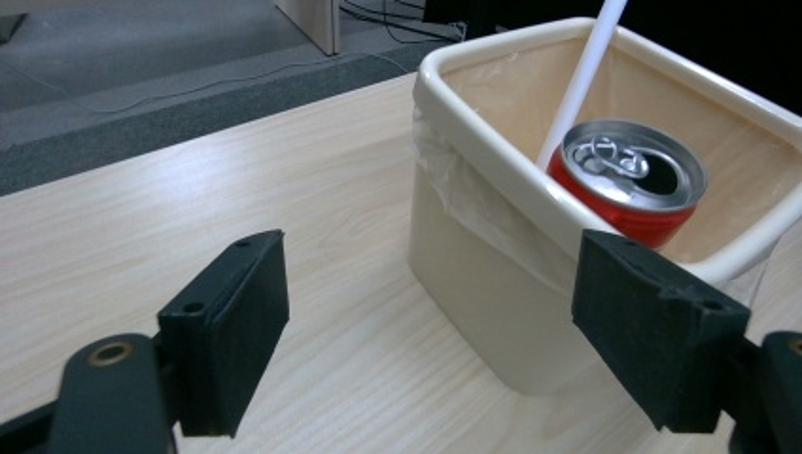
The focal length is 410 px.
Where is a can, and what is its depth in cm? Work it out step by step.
Position in the image: (630, 184)
Opposite edges: (573, 127), (687, 217)
Size in the image = √((687 − 573)² + (217 − 127)²) = 145 px
Physical size ≈ 5.5 cm
Depth = focal length × physical size / size in the image = 410 × 5.5 / 145 = 15.6 cm
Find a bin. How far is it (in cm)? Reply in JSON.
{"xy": [492, 284], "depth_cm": 21.6}
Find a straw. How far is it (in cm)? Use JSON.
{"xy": [589, 70], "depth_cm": 23.9}
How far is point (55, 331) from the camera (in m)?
0.25
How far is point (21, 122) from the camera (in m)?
1.31
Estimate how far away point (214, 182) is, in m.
0.34
